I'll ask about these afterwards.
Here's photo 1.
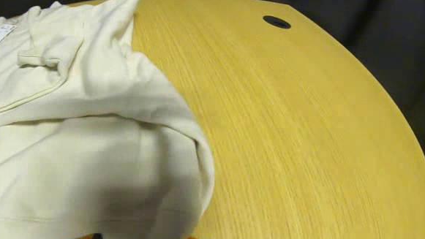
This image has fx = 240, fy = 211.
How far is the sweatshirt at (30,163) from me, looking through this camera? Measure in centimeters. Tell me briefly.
Roughly 13.4 centimetres.
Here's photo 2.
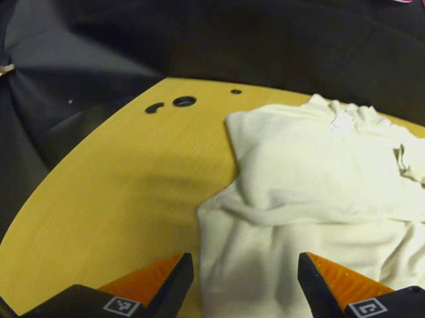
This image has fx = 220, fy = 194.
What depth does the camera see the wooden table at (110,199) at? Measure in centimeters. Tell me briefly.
26.5 centimetres, roughly.
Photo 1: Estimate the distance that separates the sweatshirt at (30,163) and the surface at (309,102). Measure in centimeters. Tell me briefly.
Close to 29.3 centimetres.
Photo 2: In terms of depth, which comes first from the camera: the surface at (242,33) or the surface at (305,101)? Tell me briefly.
The surface at (242,33), I think.
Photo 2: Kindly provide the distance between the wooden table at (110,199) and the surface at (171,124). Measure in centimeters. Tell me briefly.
Roughly 19.0 centimetres.
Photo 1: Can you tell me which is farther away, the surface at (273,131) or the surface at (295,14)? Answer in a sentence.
The surface at (295,14) is farther.
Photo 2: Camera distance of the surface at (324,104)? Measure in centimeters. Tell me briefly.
About 39.4 centimetres from the camera.
